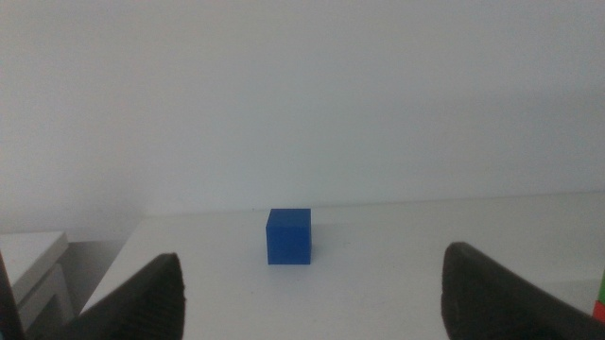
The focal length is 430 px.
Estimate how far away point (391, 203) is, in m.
0.676
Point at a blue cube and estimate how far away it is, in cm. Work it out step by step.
Location: (289, 235)
Edges: (288, 209), (288, 264)
Size in pixels = 264 - 209 = 55 px
Physical size ≈ 6.8 cm
Distance from the camera = focal length × physical size / size in pixels = 430 × 6.8 / 55 = 53.2 cm
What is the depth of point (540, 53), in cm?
60.7
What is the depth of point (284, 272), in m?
0.505
